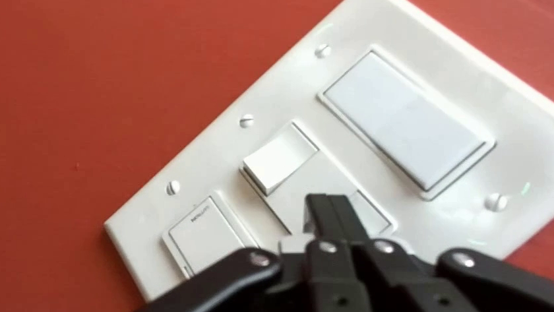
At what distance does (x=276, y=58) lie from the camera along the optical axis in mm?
228

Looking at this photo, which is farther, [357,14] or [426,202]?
[357,14]

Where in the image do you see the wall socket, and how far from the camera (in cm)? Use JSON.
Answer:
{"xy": [350, 151], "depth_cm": 19.4}

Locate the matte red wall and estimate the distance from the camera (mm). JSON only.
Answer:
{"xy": [14, 99], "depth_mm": 273}

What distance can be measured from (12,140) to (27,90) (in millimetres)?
31

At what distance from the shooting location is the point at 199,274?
0.113 meters

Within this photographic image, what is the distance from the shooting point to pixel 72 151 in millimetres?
247

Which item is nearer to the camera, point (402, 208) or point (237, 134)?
point (402, 208)

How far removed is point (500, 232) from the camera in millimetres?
169

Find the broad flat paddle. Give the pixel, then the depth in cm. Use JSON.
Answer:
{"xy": [407, 122], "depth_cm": 19.1}

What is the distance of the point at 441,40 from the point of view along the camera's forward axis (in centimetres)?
20.0

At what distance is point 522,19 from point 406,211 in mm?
90

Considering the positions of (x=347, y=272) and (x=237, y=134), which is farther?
(x=237, y=134)

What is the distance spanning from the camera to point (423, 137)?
7.33 inches

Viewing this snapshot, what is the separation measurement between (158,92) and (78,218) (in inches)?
2.93

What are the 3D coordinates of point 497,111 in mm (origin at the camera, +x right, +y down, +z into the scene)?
(79, -16, 183)

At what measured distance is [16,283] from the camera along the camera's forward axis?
0.751 feet

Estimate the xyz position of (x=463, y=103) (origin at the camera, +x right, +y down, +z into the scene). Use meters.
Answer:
(0.069, -0.019, 0.187)

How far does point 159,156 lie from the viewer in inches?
9.07

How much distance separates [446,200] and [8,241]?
0.210 meters
